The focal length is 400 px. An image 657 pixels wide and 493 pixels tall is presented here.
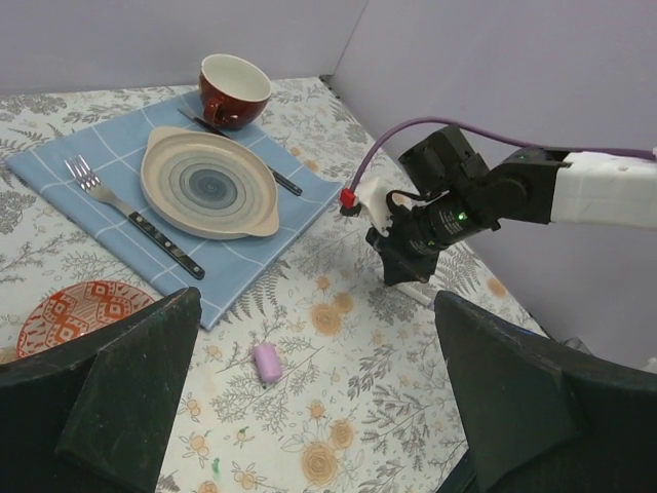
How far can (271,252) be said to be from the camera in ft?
1.74

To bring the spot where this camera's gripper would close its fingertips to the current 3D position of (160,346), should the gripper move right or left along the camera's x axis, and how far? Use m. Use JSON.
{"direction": "left", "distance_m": 0.043}

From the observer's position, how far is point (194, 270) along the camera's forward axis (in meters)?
0.47

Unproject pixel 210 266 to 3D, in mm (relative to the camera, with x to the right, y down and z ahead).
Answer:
(-135, 20, 495)

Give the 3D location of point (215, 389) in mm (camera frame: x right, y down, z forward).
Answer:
(-110, 145, 417)

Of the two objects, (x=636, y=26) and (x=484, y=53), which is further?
(x=484, y=53)

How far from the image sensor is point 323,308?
1.757ft

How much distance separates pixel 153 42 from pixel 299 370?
1.709 feet

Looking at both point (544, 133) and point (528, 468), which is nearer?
point (528, 468)

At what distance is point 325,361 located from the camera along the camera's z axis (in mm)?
492

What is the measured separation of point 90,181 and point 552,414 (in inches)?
21.28

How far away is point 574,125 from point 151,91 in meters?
0.67

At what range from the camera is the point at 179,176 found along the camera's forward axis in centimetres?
54.6

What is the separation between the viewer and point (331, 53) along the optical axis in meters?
0.87

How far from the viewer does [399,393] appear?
50.9cm

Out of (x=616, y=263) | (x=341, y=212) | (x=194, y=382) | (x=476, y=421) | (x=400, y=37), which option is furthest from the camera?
(x=400, y=37)

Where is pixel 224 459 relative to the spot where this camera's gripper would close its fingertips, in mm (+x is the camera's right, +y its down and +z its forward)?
(-91, 183, 234)

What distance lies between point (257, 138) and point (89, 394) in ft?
2.10

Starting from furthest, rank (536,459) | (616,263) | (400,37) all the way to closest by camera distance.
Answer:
(400,37) → (616,263) → (536,459)

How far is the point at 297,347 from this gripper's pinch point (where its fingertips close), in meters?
0.35

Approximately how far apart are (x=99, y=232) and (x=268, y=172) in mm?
248

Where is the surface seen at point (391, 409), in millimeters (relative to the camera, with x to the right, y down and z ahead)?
(87, 194, 491)

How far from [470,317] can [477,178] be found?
1.107 feet

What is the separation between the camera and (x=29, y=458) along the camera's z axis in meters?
0.06

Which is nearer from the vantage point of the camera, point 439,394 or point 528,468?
point 528,468

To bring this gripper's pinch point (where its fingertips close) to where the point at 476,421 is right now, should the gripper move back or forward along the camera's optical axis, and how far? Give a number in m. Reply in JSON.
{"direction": "back", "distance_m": 0.040}

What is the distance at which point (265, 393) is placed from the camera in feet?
1.43
